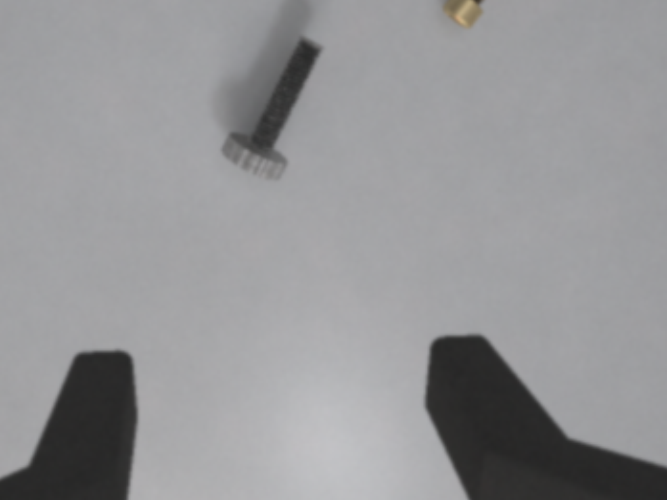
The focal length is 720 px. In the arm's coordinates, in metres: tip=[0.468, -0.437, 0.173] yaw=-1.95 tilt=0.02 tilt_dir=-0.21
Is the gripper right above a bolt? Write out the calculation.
Bolt: at (273, 119)
Spot straight below the gripper: (234, 116)
Offset right in the image: about 0.012 m
Offset up in the image: about 0.003 m
Image right, in the arm's axes = (cos(yaw), sin(yaw)) = (cos(-1.95), sin(-1.95)) = (-0.370, -0.929)
Image up, in the arm's axes = (-sin(yaw), cos(yaw)) = (0.929, -0.370)
Move = offset right * image right + offset up * image up = 0.012 * (-0.370, -0.929) + 0.003 * (0.929, -0.370) = (-0.002, -0.012) m
Goal = tip + move = (0.468, -0.437) + (-0.002, -0.012) = (0.466, -0.449) m
Length of the move = sqrt((-0.002)^2 + (-0.012)^2) = 0.012 m
Lined up (within 0.02 m)? 0.012 < 0.02, so yes
